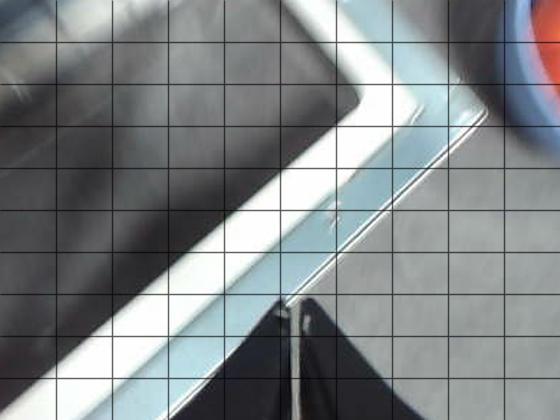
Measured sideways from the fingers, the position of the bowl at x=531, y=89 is 11.0cm to the right.
